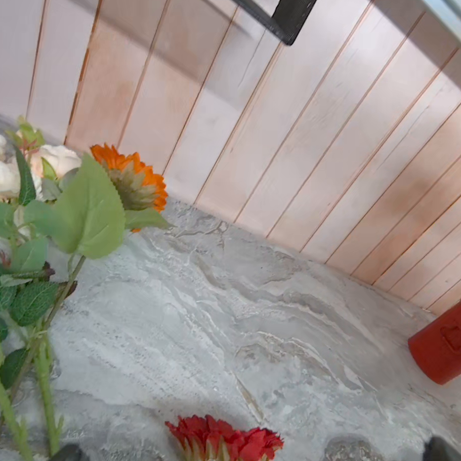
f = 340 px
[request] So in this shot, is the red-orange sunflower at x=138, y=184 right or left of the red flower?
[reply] left
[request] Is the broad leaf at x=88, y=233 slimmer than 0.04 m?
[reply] no
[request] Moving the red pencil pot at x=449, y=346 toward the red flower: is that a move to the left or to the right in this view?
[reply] left
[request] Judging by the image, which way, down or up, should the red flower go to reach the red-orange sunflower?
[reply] up
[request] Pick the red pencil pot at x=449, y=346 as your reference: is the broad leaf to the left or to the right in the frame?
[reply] left
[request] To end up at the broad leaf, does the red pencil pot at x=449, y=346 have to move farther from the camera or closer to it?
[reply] closer
